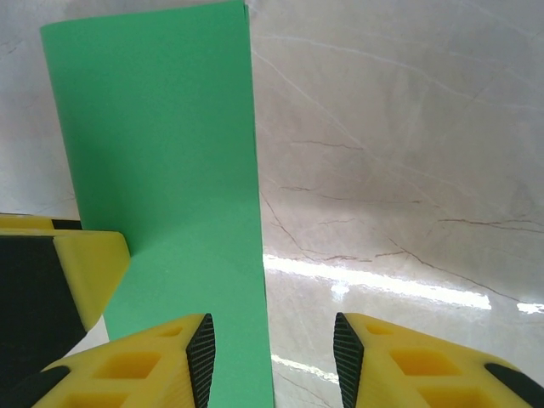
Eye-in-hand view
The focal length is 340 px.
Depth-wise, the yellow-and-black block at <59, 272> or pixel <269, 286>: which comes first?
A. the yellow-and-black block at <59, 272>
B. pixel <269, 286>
A
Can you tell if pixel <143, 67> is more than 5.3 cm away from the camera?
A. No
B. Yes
B
